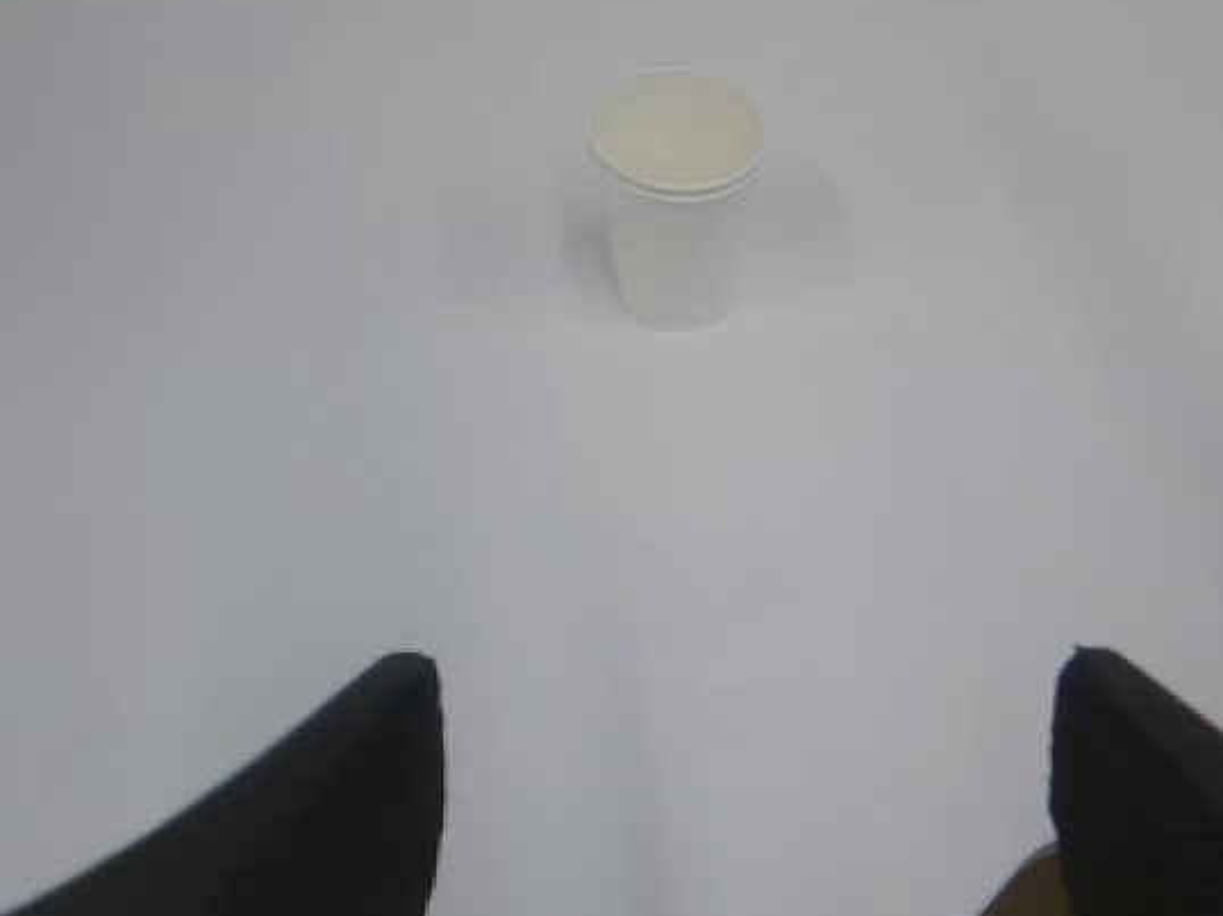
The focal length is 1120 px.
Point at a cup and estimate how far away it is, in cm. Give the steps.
Position in the image: (674, 137)
Endpoints: (676, 69), (676, 328)
Size in pixels = 328 - 69 = 259 px
Physical size ≈ 10.5 cm
Distance = focal length · physical size / size in pixels = 1120 · 10.5 / 259 = 45.4 cm
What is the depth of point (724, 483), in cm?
43.0
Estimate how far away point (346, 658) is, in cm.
38.0
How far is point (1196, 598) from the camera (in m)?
0.403
